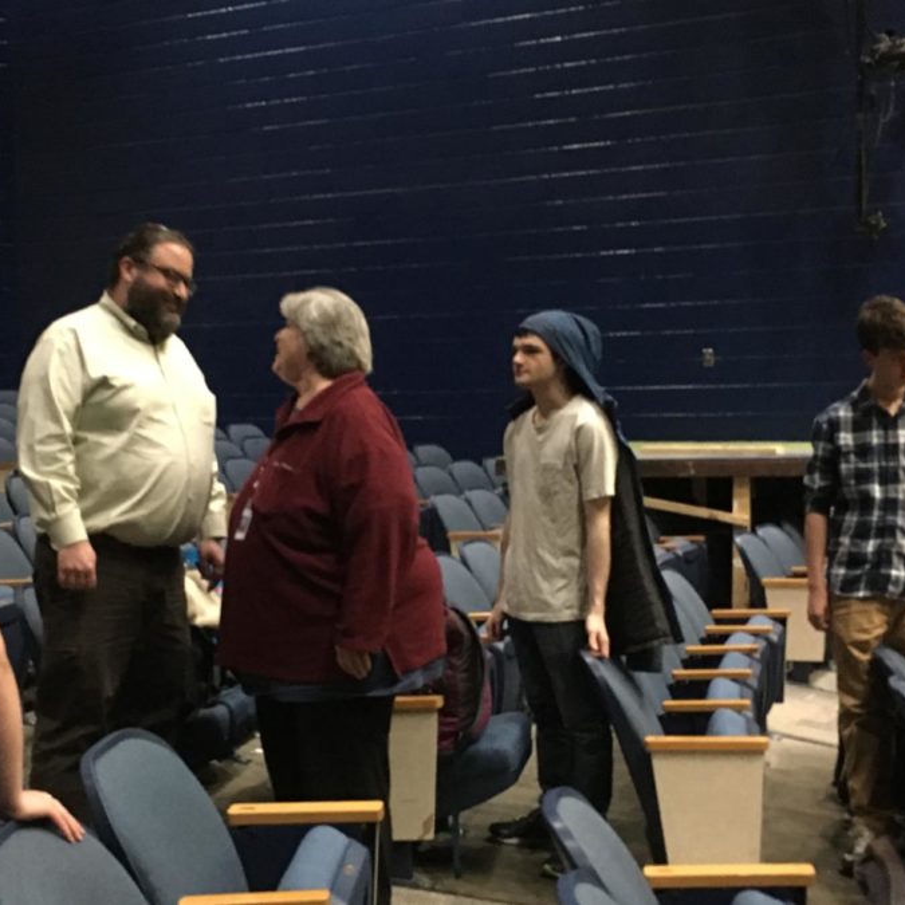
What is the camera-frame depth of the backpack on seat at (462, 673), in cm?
260.7
